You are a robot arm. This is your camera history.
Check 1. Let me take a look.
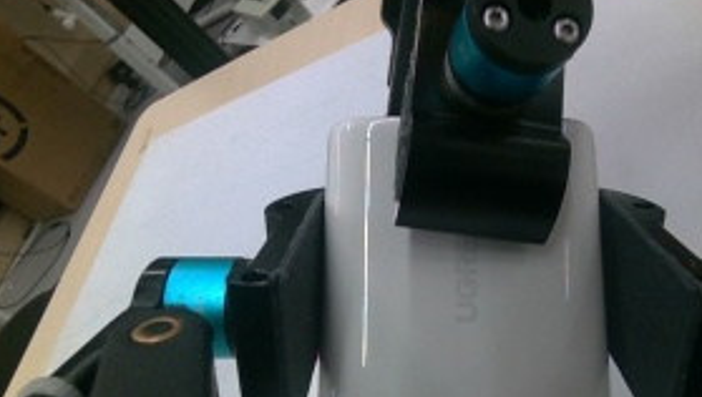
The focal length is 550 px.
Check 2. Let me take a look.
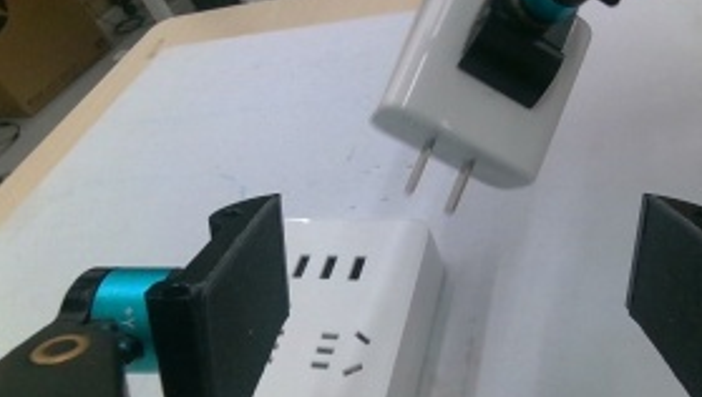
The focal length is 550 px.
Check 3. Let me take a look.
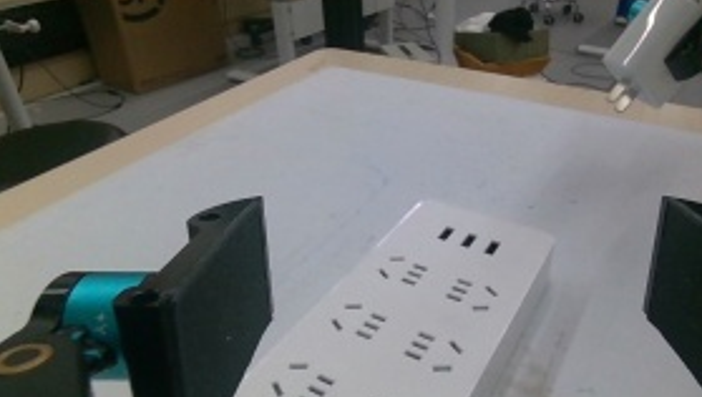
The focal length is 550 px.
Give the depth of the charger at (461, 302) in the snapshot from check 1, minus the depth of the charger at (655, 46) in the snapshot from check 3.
-0.20 meters
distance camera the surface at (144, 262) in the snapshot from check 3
0.35 meters
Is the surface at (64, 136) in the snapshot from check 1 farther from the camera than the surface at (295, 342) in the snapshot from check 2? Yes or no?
Yes
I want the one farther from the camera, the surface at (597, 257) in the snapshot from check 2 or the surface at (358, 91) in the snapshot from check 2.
The surface at (358, 91) in the snapshot from check 2
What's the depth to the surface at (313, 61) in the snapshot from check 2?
0.45 meters
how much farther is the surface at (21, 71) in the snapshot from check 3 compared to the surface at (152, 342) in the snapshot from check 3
2.32 meters
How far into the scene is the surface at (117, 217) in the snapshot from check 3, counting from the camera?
0.40 meters
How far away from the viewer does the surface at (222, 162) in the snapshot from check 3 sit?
0.46 meters
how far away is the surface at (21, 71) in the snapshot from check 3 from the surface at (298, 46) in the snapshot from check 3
1.12 meters
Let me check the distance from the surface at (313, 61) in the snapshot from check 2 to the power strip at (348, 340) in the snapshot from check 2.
0.29 meters
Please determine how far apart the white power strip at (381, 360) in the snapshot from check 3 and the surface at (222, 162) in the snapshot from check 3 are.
0.28 meters
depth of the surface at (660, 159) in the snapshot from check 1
0.23 meters
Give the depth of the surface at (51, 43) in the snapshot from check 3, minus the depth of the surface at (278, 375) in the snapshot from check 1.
2.41 meters
